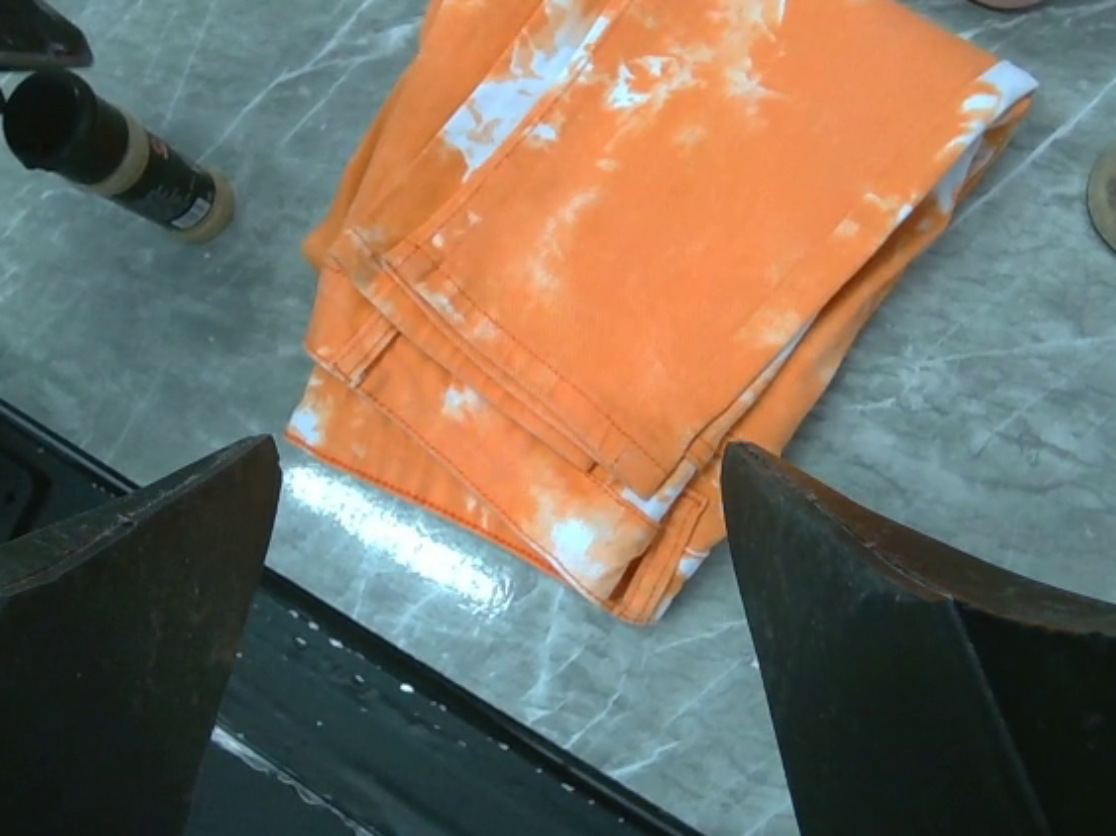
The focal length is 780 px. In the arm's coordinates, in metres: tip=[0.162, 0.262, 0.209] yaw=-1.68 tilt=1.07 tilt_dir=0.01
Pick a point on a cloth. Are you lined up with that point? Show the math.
Cloth: pixel (663, 151)
Where the gripper would land if it went straight down: (603, 486)
Error right in the image ~ 0.028 m
Error up in the image ~ 0.140 m
Image right, in the arm's axes = (cos(yaw), sin(yaw)) = (cos(-1.68), sin(-1.68)) = (-0.109, -0.994)
Image up, in the arm's axes = (-sin(yaw), cos(yaw)) = (0.994, -0.109)
Move = error right * image right + error up * image up = 0.028 * (-0.109, -0.994) + 0.140 * (0.994, -0.109) = (0.136, -0.043) m
New position = tip + move = (0.162, 0.262) + (0.136, -0.043) = (0.298, 0.219) m
Distance to move = sqrt(0.136**2 + (-0.043)**2) = 0.143 m
Lined up (within 0.02 m)? 0.143 >= 0.02, so no
